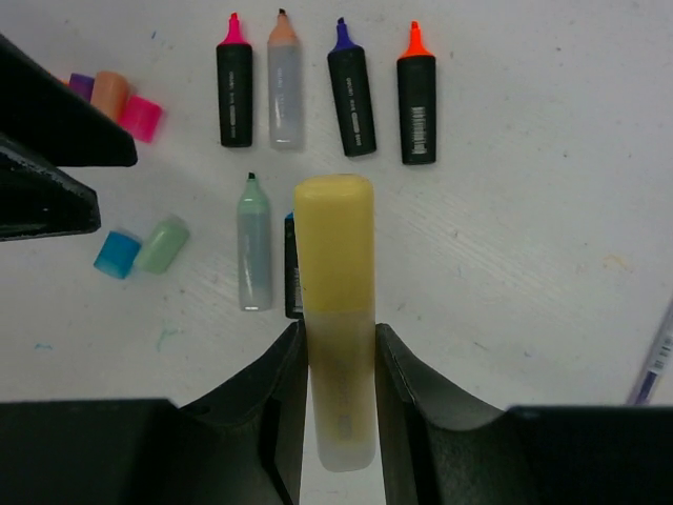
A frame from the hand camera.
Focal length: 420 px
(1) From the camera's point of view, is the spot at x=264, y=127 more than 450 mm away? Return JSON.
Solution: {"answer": false}
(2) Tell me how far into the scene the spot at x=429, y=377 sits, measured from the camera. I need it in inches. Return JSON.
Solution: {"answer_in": 3.6}
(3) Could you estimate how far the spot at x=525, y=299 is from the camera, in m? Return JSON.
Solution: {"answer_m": 0.292}
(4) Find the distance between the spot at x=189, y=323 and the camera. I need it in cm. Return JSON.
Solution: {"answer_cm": 32.4}
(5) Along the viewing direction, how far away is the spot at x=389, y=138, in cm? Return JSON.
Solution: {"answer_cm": 30.2}
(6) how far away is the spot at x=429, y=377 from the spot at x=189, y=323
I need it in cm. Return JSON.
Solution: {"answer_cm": 27.3}
